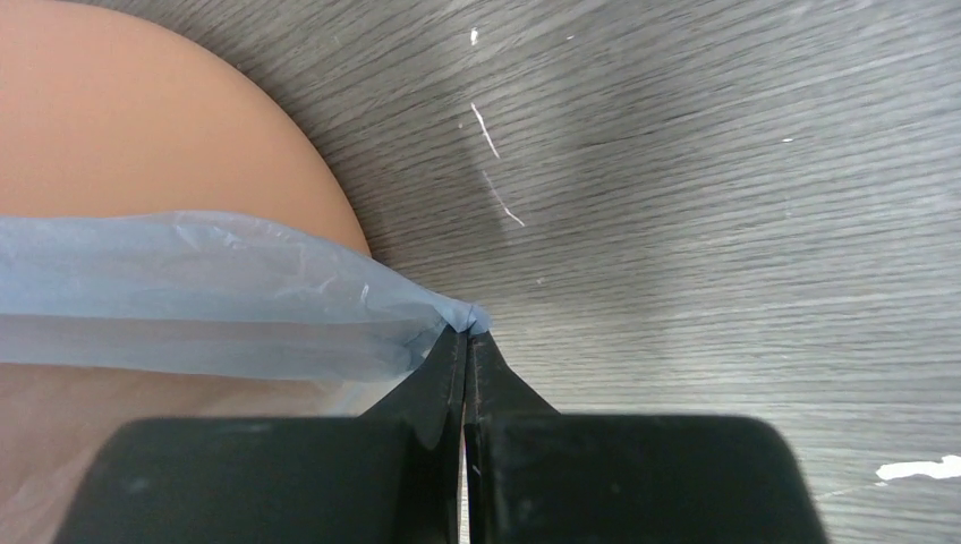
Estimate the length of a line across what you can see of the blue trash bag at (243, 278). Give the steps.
Actual span ≈ 4.7 cm
Opposite edges: (237, 377), (248, 216)
Span in the image = √((248 - 237)² + (377 - 216)²) = 161 px
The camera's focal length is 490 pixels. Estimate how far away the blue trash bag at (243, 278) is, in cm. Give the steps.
Distance from the camera = focal length · actual span / span in the image = 490 · 4.7 / 161 = 14.3 cm
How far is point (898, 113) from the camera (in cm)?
10.0
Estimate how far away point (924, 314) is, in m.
0.112
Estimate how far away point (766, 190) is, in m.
0.116
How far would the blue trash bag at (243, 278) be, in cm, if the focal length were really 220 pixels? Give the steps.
Distance from the camera = focal length · actual span / span in the image = 220 · 4.7 / 161 = 6.4 cm
